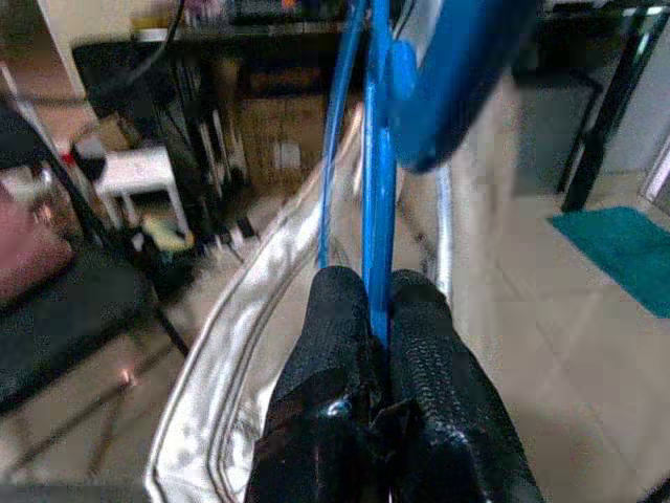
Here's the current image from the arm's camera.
- lens-to-spot at pixel (609, 113) distance: 123.4 cm
- the spot at pixel (96, 473) depth (from camera): 86.8 cm
- Euclidean distance the spot at pixel (101, 250) to the spot at pixel (73, 192): 14.2 cm
- distance from the spot at pixel (609, 113) to the spot at pixel (567, 361): 75.6 cm
- lens-to-spot at pixel (567, 361) distance: 98.6 cm
- the spot at pixel (49, 162) camera range: 87.0 cm
